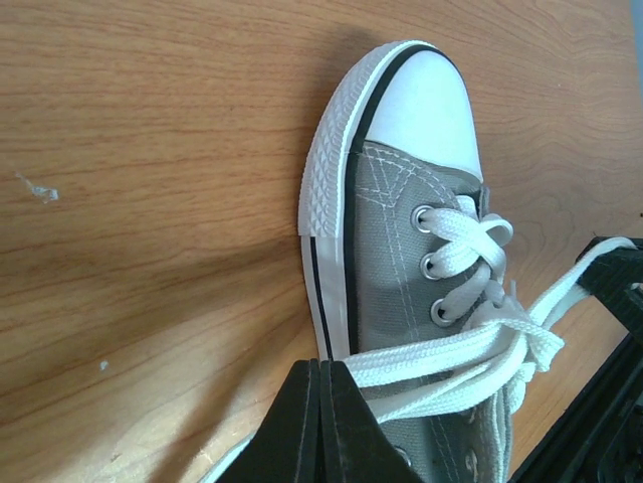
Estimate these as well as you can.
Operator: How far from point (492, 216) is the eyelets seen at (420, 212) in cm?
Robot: 3.2 cm.
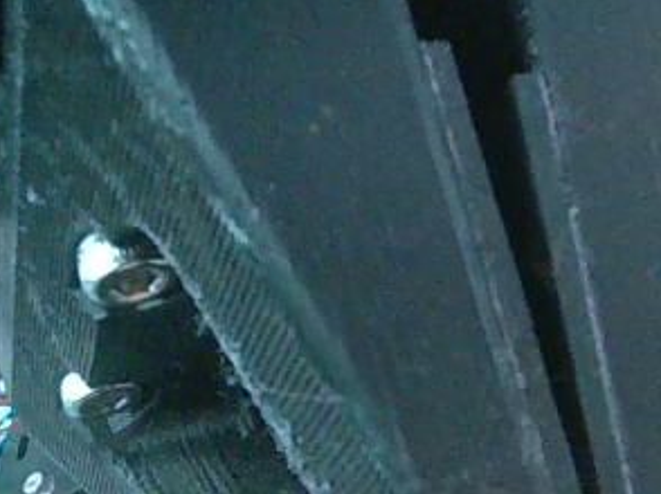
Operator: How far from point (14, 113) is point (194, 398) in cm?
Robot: 3.4 cm.
